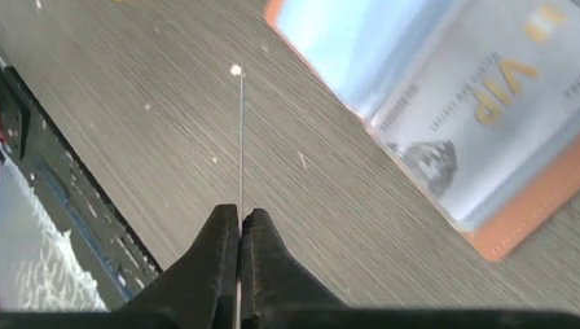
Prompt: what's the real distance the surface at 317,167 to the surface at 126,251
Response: 25.2 centimeters

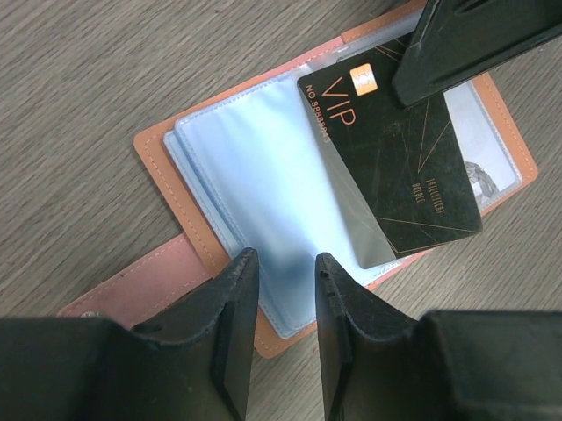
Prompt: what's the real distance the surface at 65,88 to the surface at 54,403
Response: 14.8 centimeters

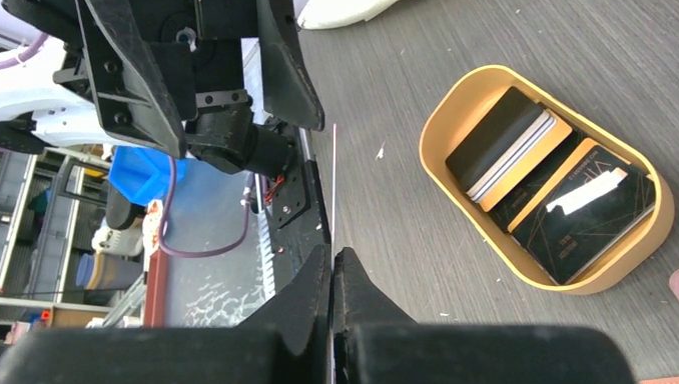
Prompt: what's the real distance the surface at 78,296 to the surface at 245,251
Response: 351.1 centimeters

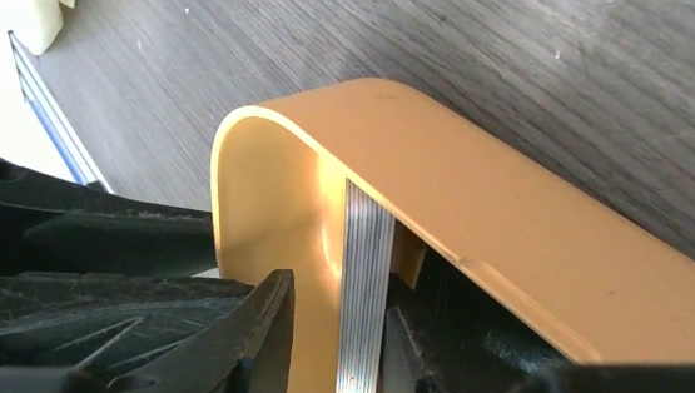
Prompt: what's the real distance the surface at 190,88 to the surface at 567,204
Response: 19.3 centimeters

